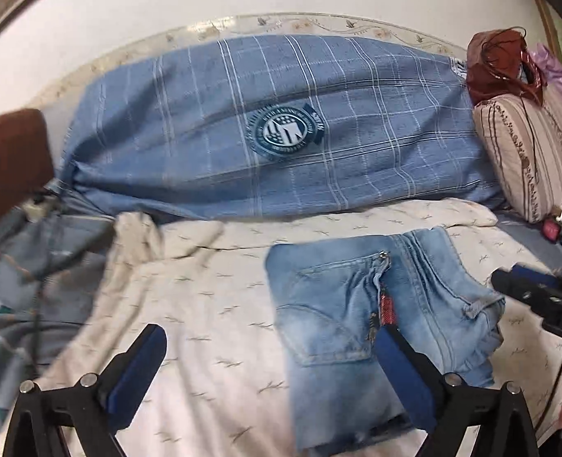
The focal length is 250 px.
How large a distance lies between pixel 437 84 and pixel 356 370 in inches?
28.01

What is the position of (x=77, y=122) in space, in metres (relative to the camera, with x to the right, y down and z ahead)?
(-0.485, -0.279, 0.423)

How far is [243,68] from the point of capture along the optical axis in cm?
46.9

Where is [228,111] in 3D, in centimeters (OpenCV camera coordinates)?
(-10.5, -24.7, 47.9)

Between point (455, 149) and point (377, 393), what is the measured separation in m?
0.606

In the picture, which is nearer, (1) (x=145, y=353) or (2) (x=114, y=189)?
(1) (x=145, y=353)

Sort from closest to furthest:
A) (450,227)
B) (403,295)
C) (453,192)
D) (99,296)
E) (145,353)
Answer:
1. (145,353)
2. (403,295)
3. (99,296)
4. (450,227)
5. (453,192)

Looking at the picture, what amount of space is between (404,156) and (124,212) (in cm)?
59.8

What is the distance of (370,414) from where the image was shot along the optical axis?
125 millimetres

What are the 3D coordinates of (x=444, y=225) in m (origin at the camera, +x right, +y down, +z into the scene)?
(0.308, -0.014, 0.401)

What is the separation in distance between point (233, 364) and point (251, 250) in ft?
0.710

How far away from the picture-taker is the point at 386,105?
508 millimetres

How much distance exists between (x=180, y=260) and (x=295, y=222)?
0.711ft

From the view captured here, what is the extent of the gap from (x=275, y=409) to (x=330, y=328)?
88 mm

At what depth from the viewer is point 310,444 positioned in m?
0.123

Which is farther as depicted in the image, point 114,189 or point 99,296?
point 114,189

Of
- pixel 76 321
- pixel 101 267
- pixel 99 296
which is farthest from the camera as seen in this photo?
pixel 101 267

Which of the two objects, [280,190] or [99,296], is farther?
[280,190]

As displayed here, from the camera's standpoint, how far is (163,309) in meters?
0.302

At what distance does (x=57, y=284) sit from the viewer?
0.255 m

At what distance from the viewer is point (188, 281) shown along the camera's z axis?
0.355 meters

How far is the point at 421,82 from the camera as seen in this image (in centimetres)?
50.0

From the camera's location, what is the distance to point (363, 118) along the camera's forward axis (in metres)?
0.503
